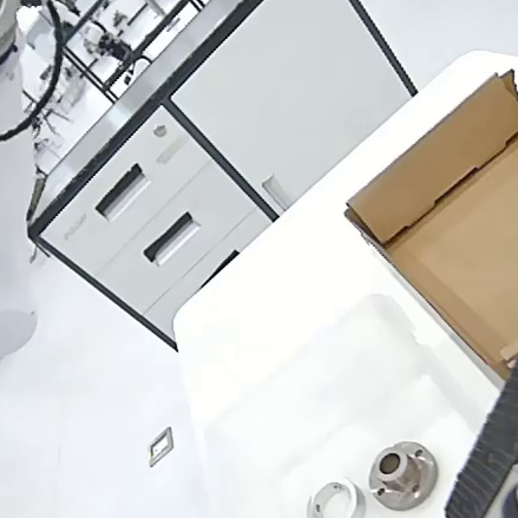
the flanged hub grasp width (cm):
5.5
camera depth of the flanged hub (cm):
42.2
